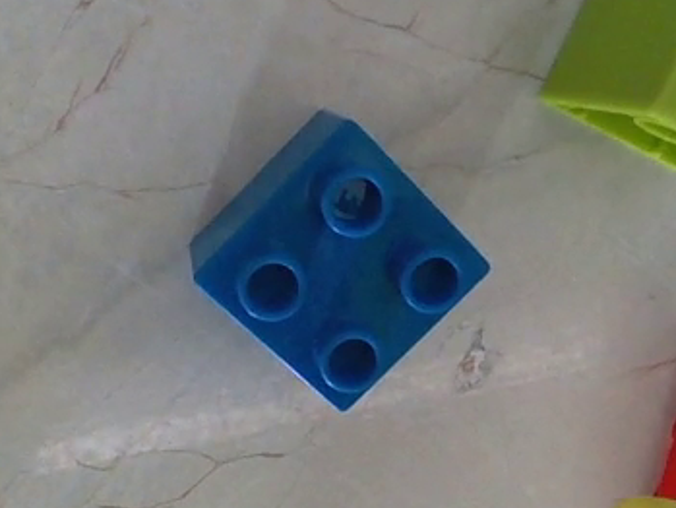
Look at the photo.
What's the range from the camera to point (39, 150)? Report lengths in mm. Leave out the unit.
114
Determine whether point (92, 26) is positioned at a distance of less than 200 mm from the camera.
yes
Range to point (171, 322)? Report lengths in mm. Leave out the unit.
125
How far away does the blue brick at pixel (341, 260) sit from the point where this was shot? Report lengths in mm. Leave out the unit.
106
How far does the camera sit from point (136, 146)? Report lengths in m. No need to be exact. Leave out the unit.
0.12
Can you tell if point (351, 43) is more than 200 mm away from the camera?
no
